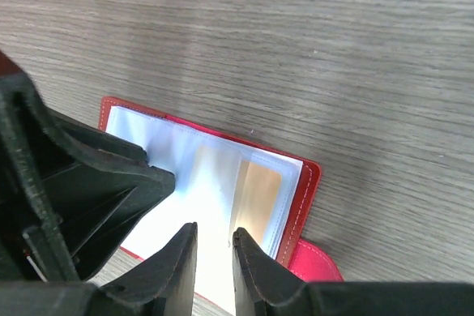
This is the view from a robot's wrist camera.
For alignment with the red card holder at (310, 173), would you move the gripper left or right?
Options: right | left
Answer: right
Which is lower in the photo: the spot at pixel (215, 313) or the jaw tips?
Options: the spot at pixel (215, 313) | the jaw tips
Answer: the spot at pixel (215, 313)
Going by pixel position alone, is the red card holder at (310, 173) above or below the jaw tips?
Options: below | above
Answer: above
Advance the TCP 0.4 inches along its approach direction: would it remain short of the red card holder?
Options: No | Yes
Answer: Yes
